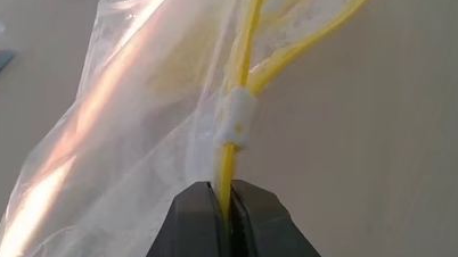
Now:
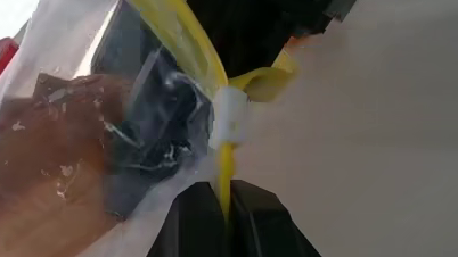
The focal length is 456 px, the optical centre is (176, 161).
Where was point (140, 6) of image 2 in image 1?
out of view
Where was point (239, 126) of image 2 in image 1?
moved
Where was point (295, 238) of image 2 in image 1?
on the gripper
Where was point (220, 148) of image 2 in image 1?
moved
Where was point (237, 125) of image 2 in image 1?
moved
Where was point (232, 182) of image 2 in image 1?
on the gripper
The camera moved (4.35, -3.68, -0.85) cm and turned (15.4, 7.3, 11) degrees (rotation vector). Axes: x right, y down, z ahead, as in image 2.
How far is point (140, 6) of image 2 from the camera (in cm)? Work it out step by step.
Match in image 1: out of view, so can't triangulate
Estimated depth: about 11.3 cm
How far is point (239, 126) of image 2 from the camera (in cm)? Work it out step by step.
Match in image 1: it moved, so can't triangulate
Estimated depth: about 9.3 cm
